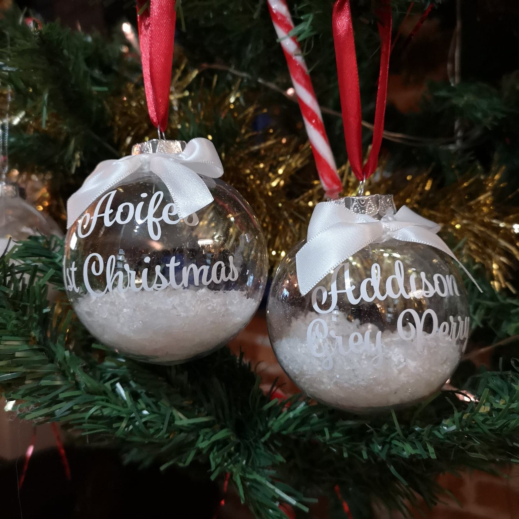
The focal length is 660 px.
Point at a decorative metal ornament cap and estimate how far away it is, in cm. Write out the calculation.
Location: (158, 147)
Endpoints: (132, 148), (185, 145)
Apparent span = √((185 - 132)² + (148 - 145)²) = 53 px
True span ≈ 2.3 cm
Distance = focal length × true span / apparent span = 660 × 2.3 / 53 = 28.6 cm
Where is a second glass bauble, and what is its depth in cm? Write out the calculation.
Location: (371, 325)
Endpoints: (273, 347), (467, 304)
Apparent span = √((467 - 273)² + (347 - 304)²) = 199 px
True span ≈ 7.6 cm
Distance = focal length × true span / apparent span = 660 × 7.6 / 199 = 25.2 cm
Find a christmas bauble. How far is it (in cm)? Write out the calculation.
Location: (165, 267)
Endpoints: (65, 255), (264, 278)
Apparent span = √((264 - 65)² + (278 - 255)²) = 200 px
True span ≈ 7.9 cm
Distance = focal length × true span / apparent span = 660 × 7.9 / 200 = 26.1 cm
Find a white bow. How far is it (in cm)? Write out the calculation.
Location: (354, 237)
Endpoints: (296, 252), (438, 226)
Apparent span = √((438 - 296)² + (252 - 226)²) = 144 px
True span ≈ 5.7 cm
Distance = focal length × true span / apparent span = 660 × 5.7 / 144 = 26.1 cm
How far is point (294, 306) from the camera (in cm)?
26.3
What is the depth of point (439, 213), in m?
0.37
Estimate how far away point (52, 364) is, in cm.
27.1
